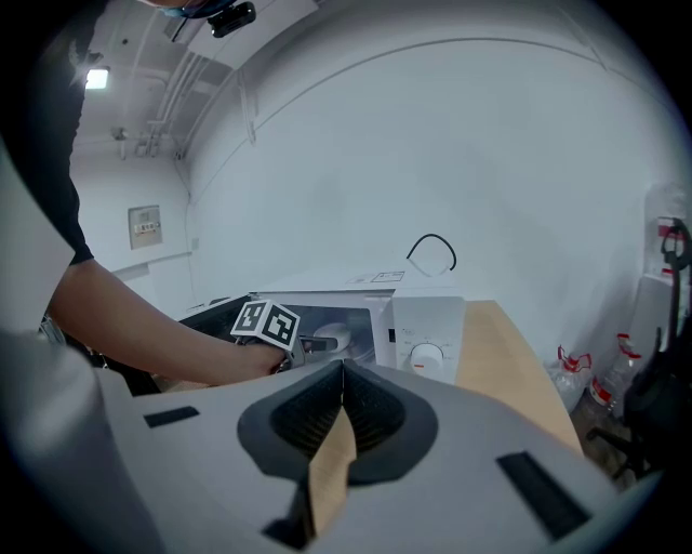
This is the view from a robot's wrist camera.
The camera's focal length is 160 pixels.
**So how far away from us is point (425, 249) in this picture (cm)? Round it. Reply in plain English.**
Looking through the camera, point (425, 249) is about 64 centimetres away.

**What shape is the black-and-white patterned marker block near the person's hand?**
A cube

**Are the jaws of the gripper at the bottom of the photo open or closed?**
The gripper's jaws look closed, with their tips touching.

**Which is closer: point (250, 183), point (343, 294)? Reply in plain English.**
In this photo, of point (250, 183) and point (343, 294), the one closer to the camera is point (343, 294).

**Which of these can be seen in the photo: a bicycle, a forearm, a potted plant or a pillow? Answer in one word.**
Forearm

